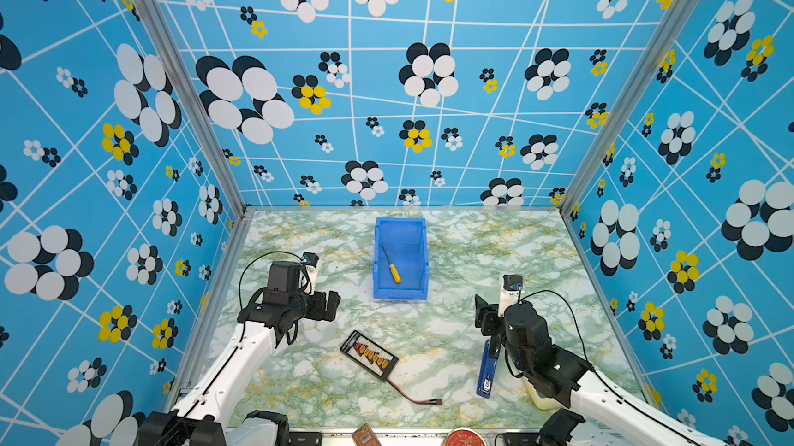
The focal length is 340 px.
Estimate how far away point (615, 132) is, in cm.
98.1
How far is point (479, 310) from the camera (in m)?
0.732
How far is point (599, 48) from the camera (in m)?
0.850
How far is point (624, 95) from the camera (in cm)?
91.4
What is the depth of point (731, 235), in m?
0.677
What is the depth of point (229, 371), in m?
0.484
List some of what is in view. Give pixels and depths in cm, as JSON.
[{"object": "yellow handled screwdriver", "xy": [394, 272], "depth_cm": 103.9}, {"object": "blue plastic bin", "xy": [402, 272], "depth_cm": 106.9}]
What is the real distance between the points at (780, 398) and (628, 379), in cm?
27.9
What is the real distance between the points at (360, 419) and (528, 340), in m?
0.441
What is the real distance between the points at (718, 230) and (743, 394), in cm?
31.9
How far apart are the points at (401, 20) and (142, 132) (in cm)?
65.9
